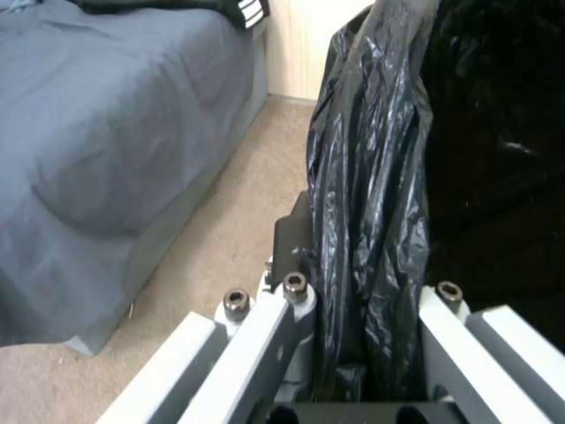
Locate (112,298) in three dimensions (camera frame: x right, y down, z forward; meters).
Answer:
(-0.232, 0.084, 0.391)

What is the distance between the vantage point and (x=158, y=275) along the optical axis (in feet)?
1.901

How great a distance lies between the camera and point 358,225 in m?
0.103

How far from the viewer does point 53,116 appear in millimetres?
370

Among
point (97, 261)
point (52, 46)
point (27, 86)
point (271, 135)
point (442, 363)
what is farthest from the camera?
point (271, 135)

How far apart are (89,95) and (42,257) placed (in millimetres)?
176

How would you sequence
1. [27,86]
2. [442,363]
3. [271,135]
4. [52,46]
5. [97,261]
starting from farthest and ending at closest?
[271,135] > [52,46] > [27,86] > [97,261] > [442,363]

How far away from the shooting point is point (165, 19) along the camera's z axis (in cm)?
57.5

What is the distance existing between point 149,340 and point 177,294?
0.250 ft

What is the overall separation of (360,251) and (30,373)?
62.1cm

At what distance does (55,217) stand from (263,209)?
39.8 cm

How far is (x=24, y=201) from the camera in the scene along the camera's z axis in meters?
0.314

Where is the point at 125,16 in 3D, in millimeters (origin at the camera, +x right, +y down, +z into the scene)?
(-332, -316, 603)

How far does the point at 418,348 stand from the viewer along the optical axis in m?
0.092

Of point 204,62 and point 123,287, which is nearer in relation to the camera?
point 123,287

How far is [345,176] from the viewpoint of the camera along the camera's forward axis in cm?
10.4

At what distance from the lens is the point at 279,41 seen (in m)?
0.868

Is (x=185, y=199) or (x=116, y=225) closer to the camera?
(x=116, y=225)

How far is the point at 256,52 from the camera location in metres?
0.794

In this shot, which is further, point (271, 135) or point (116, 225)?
point (271, 135)

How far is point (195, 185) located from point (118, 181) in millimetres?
237

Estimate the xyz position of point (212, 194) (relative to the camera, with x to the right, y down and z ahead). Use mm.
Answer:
(-173, -41, 711)

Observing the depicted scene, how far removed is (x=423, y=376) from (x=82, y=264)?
15.60 inches
